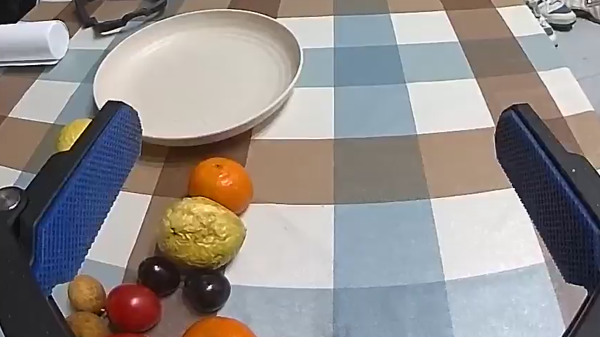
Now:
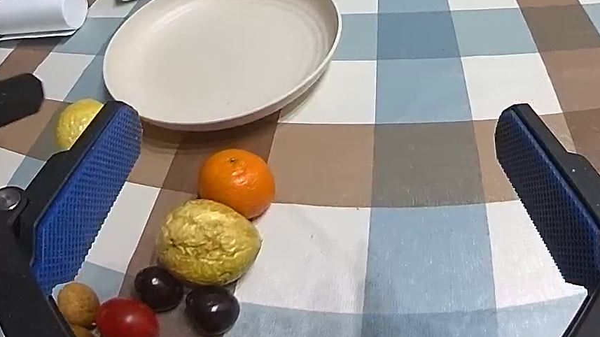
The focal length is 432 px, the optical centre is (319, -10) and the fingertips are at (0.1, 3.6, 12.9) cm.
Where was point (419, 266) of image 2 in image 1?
[377, 249]
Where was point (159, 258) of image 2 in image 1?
[161, 247]
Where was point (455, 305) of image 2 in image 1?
[409, 279]
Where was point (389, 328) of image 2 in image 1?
[356, 299]
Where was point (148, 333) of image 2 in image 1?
[152, 313]
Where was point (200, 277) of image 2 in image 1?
[197, 259]
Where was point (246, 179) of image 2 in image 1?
[230, 180]
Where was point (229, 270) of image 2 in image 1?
[221, 253]
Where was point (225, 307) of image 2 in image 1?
[218, 287]
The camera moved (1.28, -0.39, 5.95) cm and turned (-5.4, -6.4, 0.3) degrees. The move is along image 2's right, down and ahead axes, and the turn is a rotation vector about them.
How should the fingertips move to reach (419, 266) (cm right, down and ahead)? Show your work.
Match in image 1: (377, 249)
Lens distortion: too large to triangulate
Estimated depth ≈ 20.0 cm
Right of the camera ≈ 5.6 cm
Down from the camera ≈ 15.4 cm
From the fingertips = (right, down, depth) - fingertips = (5.6, 15.4, 20.0) - (0.1, 3.6, 12.9) = (5.5, 11.8, 7.1) cm
Would closing now pinch that exact spot? no
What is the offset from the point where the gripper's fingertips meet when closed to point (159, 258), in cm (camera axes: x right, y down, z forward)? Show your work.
Match in image 1: (161, 247)
Lens distortion: large, but it has little effect on this depth
Corrected for the turn = (161, 247) rotated by (5.4, 6.4, -0.3) degrees = (221, 188)
Shift in y = 188 - 258 = -70 px
Pixels from centre = 188 - (-10) = 198 px
Depth = (focal length × move down - pixels from centre × move ahead) / shift = (432 × (-0.39) - 198 × 5.95) / (-70) = (-168.48 - 1178.1) / (-70) = -1346.58 / (-70) = 19.2 cm
Right of the camera ≈ -8.8 cm
Down from the camera ≈ 14.7 cm
From the fingertips = (right, down, depth) - fingertips = (-8.8, 14.7, 19.2) - (0.1, 3.6, 12.9) = (-8.9, 11.1, 6.3) cm
Would closing now pinch that exact spot? no
